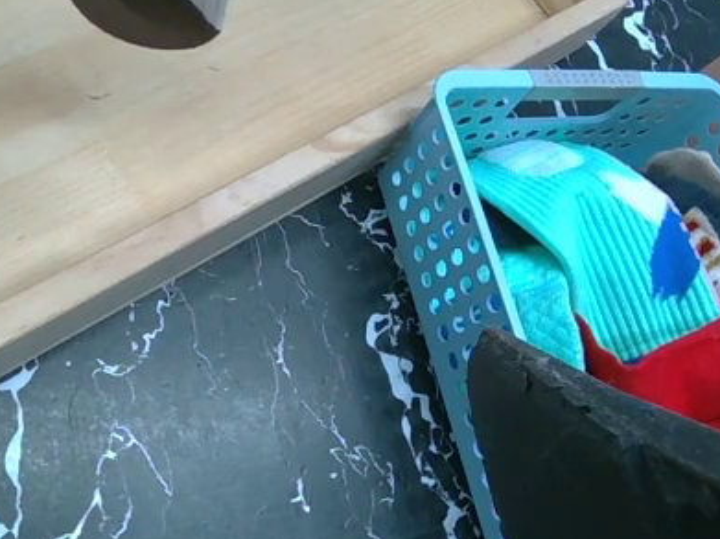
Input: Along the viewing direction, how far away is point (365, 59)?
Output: I'd say 0.491 m.
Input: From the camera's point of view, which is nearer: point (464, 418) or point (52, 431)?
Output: It looks like point (52, 431) is nearer.
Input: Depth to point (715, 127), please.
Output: Roughly 0.502 m from the viewpoint.
